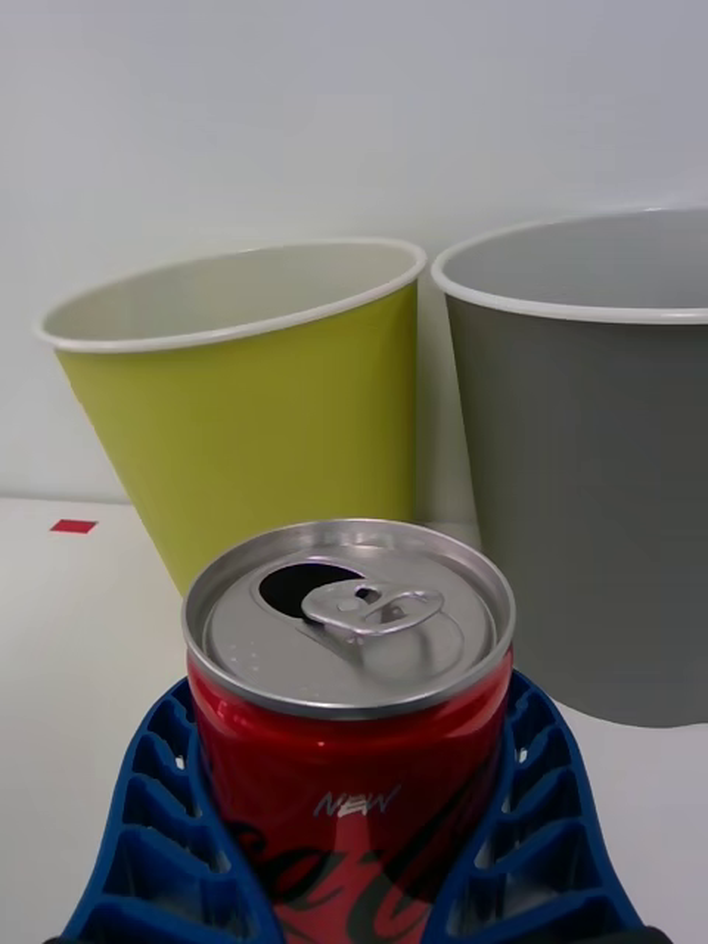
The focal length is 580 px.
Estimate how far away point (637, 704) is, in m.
0.297
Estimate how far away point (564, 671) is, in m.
0.310
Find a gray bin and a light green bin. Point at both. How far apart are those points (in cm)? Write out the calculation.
Gray bin: pixel (590, 487), depth: about 23.0 cm
Light green bin: pixel (250, 412), depth: about 25.3 cm
Gap in the image plane: about 14.3 cm
Depth gap = 25.3 - 23.0 = 2.3 cm
Straight-line distance = sqrt(gap in the image plane^2 + depth gap^2) = sqrt(14.3^2 + 2.3^2) = 14.5 cm
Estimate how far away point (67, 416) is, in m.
0.549
